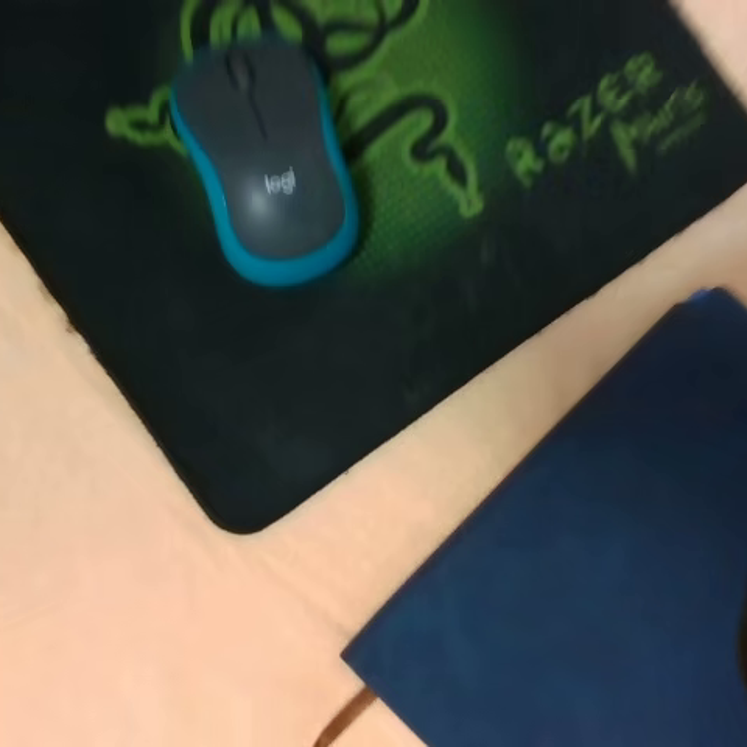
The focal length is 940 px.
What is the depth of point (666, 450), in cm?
37.7
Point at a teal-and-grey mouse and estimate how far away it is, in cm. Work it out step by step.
Pixel: (266, 164)
Opposite edges: (231, 46), (301, 281)
Span in pixels = √((301 - 231)² + (281 - 46)²) = 245 px
Physical span ≈ 9.1 cm
Distance from the camera = focal length · physical span / span in pixels = 940 · 9.1 / 245 = 34.9 cm
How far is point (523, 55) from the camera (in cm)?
38.3
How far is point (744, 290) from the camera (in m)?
0.384
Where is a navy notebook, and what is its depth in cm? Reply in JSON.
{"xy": [613, 578], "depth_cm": 37.2}
